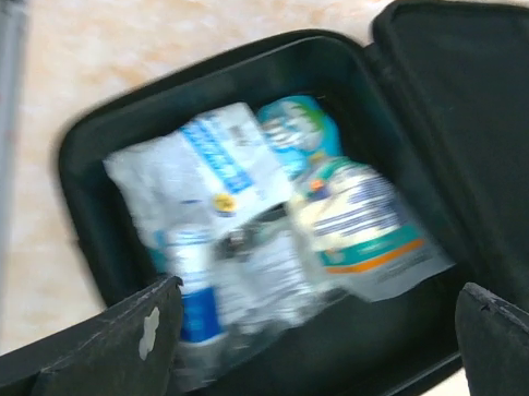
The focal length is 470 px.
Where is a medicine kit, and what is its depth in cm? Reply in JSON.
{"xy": [455, 104], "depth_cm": 33.0}
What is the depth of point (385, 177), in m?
0.382
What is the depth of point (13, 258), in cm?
36.7
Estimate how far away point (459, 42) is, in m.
0.358
